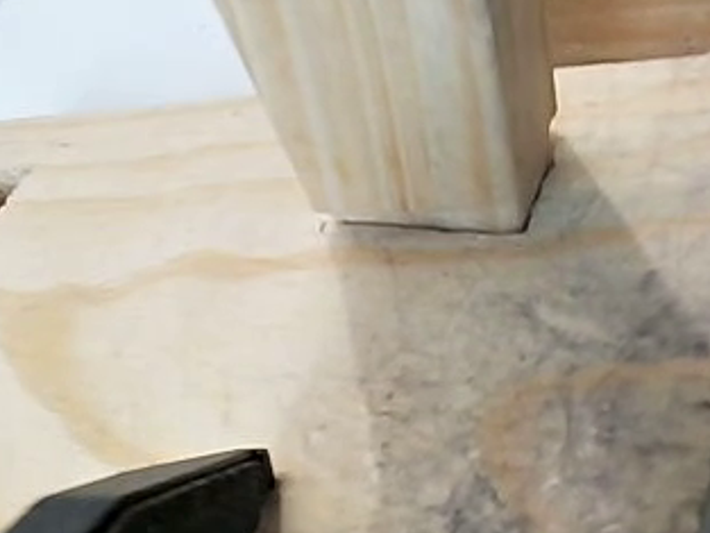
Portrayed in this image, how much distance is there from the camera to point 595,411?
8.2 cm

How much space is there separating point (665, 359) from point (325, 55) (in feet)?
0.205

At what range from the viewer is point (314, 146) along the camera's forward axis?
4.68 inches

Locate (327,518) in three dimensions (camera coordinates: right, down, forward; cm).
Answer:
(-0.4, 3.5, 9.4)

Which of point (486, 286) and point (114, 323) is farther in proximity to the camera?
point (114, 323)

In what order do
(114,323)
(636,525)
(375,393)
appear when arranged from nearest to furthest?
(636,525) < (375,393) < (114,323)

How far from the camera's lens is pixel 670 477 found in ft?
0.240

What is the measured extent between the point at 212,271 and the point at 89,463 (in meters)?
0.041

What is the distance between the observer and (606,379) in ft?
0.276

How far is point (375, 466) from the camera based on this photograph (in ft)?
0.313

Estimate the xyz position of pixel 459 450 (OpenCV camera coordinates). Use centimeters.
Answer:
(1.3, 2.4, 8.9)

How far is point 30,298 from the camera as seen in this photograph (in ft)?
0.541

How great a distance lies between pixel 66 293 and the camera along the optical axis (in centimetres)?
15.9

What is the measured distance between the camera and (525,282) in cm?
10.0

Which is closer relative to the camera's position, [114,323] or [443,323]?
[443,323]

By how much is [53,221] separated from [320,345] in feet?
0.303

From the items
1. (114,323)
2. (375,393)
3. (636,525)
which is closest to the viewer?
(636,525)

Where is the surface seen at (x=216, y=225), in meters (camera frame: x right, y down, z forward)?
(-0.026, -0.007, 0.149)

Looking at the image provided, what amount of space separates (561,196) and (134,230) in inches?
3.70

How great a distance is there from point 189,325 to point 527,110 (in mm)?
71

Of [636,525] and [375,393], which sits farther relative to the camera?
[375,393]

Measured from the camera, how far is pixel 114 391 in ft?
0.437

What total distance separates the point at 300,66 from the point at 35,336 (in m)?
0.083
